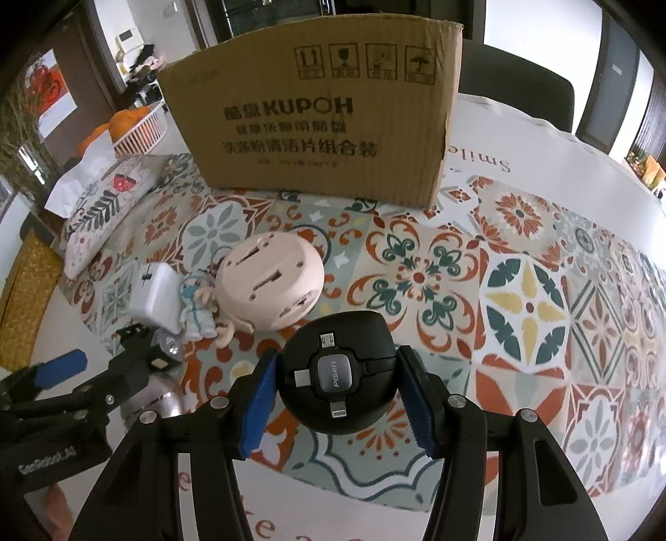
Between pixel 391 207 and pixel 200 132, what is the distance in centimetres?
18.1

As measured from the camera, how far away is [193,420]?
0.200 feet

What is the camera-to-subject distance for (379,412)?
0.096m

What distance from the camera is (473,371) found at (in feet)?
0.455

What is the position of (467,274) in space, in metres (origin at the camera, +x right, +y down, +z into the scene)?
(0.095, -0.009, 0.171)

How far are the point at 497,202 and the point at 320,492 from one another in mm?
273

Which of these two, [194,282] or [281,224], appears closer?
[194,282]

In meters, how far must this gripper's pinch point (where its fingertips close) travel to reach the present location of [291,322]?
0.036

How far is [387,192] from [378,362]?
140 mm

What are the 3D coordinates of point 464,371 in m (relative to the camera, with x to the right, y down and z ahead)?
(0.079, 0.053, 0.140)

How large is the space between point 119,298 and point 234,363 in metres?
0.171

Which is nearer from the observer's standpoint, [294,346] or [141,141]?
[294,346]

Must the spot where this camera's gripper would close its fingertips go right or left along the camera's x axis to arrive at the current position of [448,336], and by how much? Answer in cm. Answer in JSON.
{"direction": "right", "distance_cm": 7.1}

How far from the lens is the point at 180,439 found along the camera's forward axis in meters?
0.058

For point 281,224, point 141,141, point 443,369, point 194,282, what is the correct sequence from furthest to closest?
1. point 141,141
2. point 281,224
3. point 194,282
4. point 443,369

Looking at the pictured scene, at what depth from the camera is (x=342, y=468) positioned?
121 mm

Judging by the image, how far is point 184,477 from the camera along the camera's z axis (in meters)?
0.119

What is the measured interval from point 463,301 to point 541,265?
91 mm

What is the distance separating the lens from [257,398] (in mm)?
79

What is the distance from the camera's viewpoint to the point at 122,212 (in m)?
0.250

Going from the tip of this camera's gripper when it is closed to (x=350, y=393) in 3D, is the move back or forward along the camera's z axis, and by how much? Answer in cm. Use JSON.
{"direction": "back", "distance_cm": 3.5}

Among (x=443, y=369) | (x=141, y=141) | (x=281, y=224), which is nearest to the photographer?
(x=443, y=369)

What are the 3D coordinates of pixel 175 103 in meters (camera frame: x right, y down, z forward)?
(-0.134, -0.152, 0.140)

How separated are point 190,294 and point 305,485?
0.481ft

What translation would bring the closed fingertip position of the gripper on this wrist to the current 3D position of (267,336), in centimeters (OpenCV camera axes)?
(-4.7, -0.3, 3.6)

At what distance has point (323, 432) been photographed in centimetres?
9.8

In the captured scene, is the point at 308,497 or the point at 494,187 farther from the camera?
the point at 494,187
